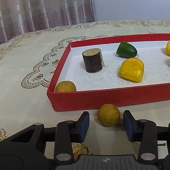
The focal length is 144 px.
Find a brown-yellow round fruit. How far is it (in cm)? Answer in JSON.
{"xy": [109, 115], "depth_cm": 14.5}
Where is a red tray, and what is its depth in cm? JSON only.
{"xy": [146, 96], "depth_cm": 17.2}
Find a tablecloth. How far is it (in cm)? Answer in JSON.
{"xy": [2, 91], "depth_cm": 23.8}
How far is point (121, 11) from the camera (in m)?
1.207
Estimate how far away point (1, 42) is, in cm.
70.0
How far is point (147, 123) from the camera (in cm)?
9.3
